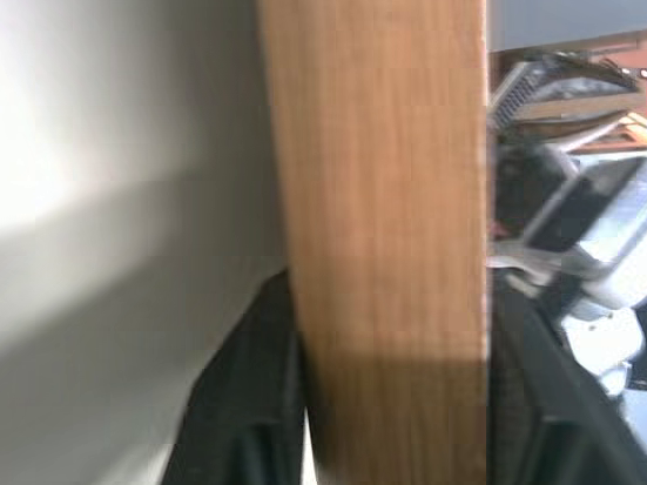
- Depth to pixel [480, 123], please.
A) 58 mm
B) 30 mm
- A
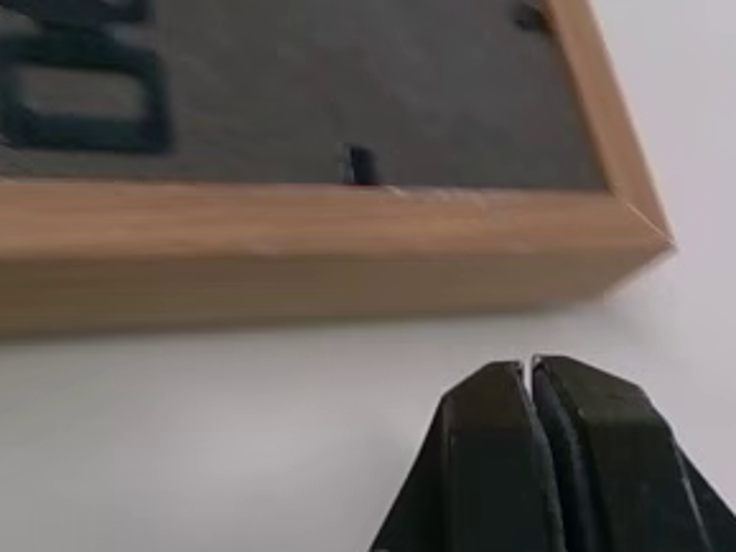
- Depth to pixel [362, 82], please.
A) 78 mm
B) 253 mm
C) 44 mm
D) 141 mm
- D
